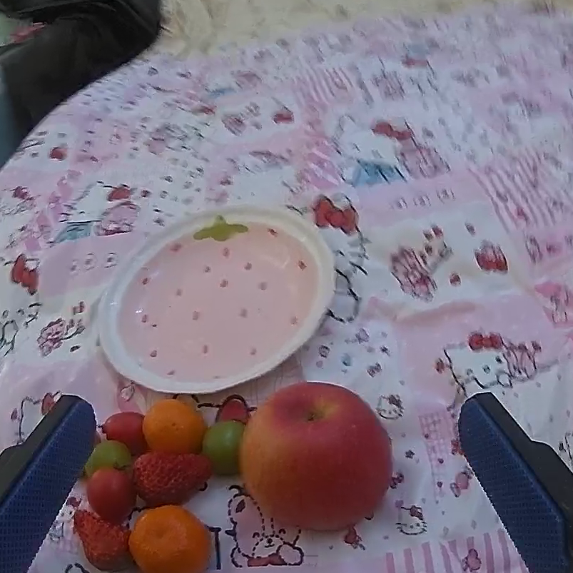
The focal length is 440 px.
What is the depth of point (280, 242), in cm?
39.3
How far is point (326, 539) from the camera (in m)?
0.205
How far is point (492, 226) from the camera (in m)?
0.336
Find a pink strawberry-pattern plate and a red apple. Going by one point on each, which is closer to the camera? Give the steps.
Pink strawberry-pattern plate: pixel (233, 289), depth ≈ 38.2 cm
Red apple: pixel (313, 450), depth ≈ 19.7 cm
Comparison: 19.7 < 38.2
Closer to the camera: red apple
